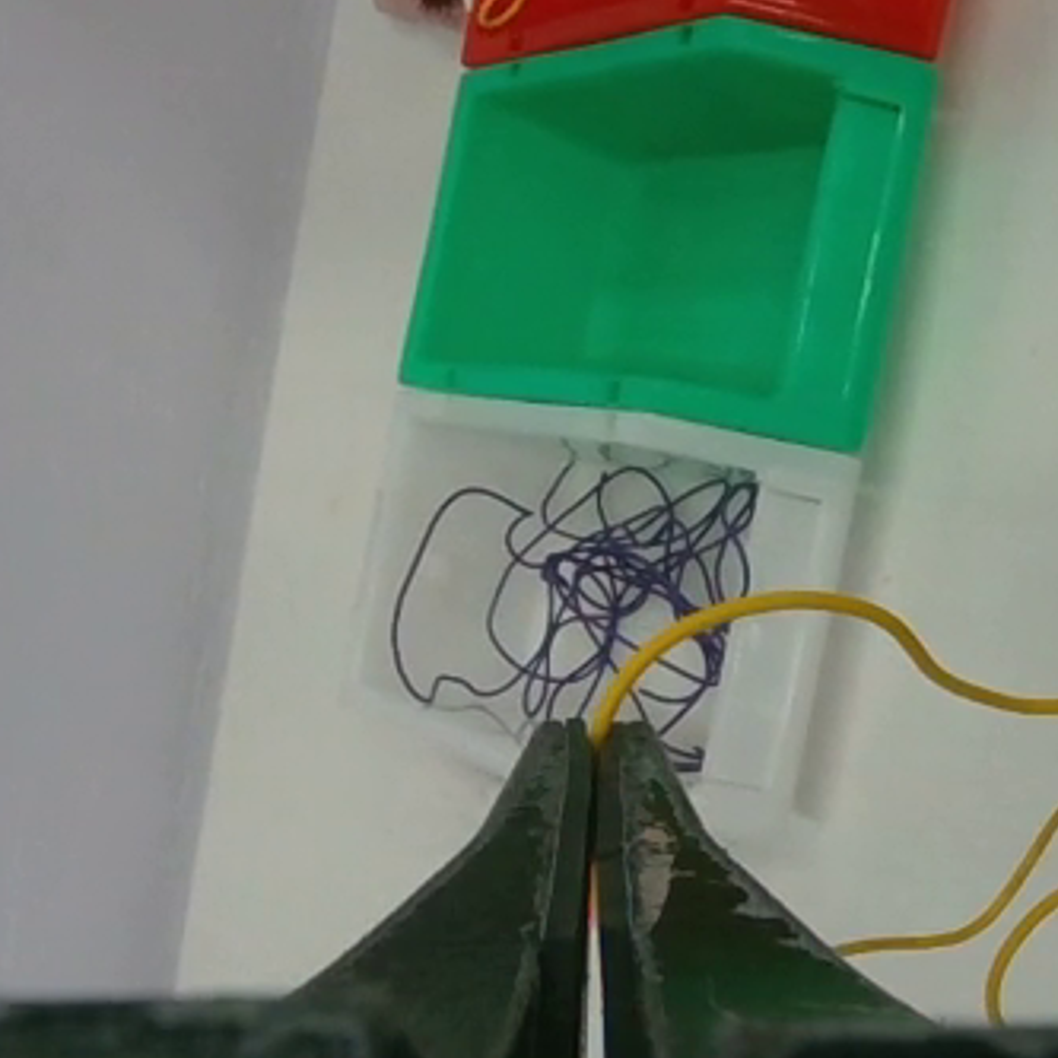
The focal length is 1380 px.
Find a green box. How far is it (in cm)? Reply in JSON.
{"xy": [681, 166], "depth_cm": 52.0}
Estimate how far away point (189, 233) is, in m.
0.74
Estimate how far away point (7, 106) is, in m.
0.68
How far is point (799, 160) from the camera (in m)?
0.48
